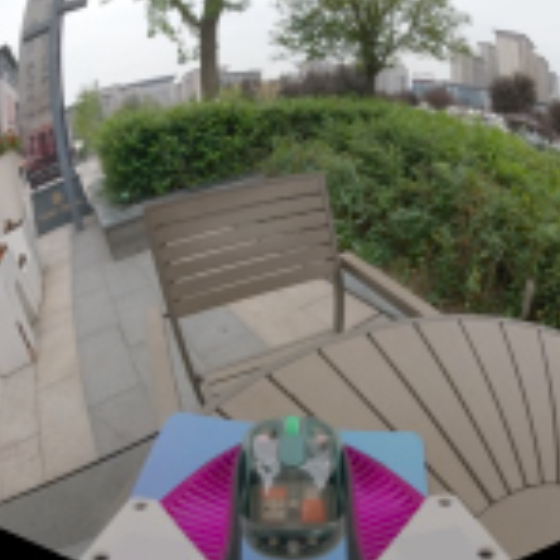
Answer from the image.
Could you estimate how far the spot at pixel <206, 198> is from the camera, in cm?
around 79.2 cm

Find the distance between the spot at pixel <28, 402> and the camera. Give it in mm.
around 1262 mm

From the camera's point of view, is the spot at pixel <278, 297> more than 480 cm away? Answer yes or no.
no

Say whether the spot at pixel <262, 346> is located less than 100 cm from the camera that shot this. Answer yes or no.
no

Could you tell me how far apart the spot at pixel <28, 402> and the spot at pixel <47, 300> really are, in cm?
around 117.6 cm

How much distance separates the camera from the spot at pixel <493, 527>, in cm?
around 17.8 cm

